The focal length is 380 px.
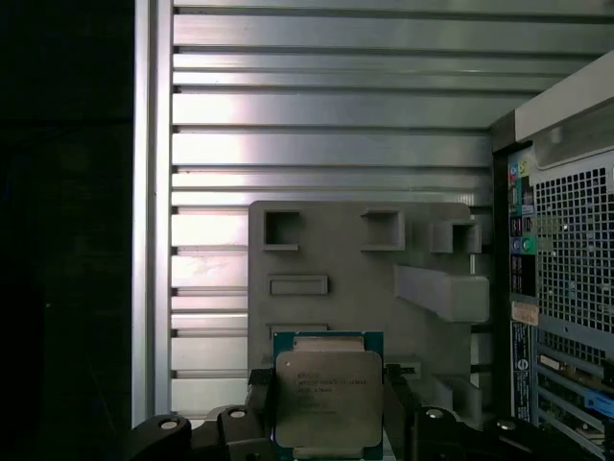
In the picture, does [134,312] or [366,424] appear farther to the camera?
[134,312]

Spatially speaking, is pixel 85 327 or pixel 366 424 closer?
pixel 366 424

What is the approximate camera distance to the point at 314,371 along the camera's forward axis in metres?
0.150

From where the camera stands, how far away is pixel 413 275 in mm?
318

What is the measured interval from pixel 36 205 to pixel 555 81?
1.368 metres

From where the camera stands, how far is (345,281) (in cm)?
36.9

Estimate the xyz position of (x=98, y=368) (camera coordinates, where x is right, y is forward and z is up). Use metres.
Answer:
(-0.654, 1.193, -0.423)

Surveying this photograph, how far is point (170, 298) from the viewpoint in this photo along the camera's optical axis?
1.219ft

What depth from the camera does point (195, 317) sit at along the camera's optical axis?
370 mm

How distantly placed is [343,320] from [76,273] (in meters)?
1.124

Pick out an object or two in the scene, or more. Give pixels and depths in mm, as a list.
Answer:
- grey fixture (326,252): 369 mm
- cpu (328,404): 150 mm

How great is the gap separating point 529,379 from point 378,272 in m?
0.177

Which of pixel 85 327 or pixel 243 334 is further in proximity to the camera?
pixel 85 327

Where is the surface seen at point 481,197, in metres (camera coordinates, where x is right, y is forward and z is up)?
(0.178, 0.384, 0.038)

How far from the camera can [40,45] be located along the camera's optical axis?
1183 millimetres

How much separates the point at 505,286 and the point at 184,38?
398 mm

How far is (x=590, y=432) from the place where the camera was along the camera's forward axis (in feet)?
0.904

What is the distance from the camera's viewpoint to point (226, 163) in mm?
375
